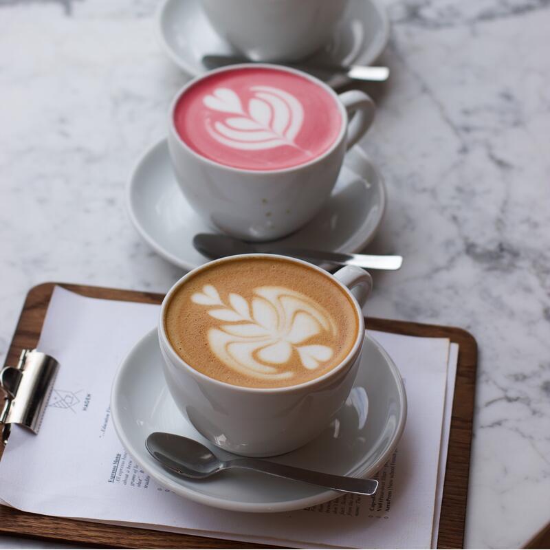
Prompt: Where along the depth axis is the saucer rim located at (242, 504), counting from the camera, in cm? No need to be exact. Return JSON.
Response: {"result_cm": 59}

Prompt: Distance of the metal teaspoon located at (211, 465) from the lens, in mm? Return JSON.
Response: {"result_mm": 611}

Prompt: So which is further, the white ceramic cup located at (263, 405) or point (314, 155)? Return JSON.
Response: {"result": "point (314, 155)"}

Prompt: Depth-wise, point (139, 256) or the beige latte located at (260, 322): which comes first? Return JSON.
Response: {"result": "beige latte located at (260, 322)"}

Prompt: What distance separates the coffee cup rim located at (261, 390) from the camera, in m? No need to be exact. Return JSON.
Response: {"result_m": 0.57}

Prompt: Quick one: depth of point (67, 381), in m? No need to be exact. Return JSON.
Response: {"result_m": 0.67}

